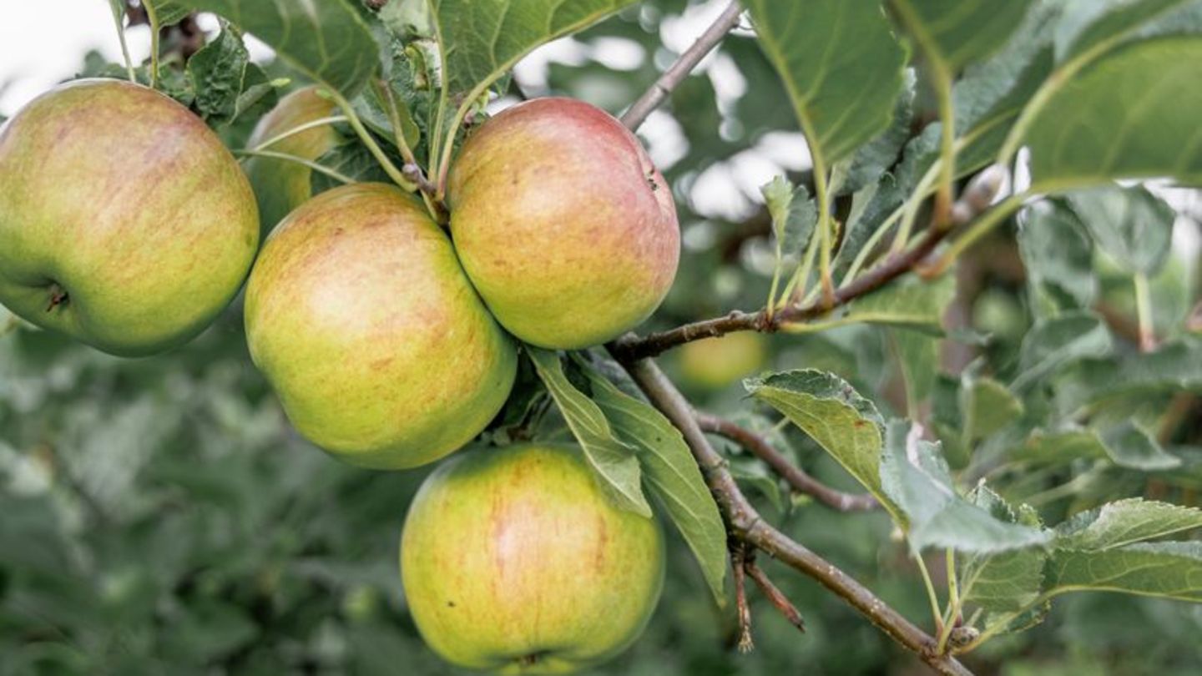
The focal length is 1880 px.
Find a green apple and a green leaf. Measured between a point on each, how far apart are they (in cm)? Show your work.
Green apple: at (376, 330), depth ≈ 48.9 cm
Green leaf: at (669, 476), depth ≈ 52.2 cm
Offset in the image plane ≈ 8.7 cm
Depth offset = 52.2 - 48.9 = 3.3 cm
Total distance = sqrt(offset in the image plane^2 + depth offset^2) = sqrt(8.7^2 + 3.3^2) = 9.3 cm
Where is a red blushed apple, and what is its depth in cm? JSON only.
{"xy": [564, 224], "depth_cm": 48.8}
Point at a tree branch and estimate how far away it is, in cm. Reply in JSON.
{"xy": [820, 308], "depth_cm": 47.7}
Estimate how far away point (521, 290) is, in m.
0.49
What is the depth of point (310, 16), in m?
0.46
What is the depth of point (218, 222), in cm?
50.7
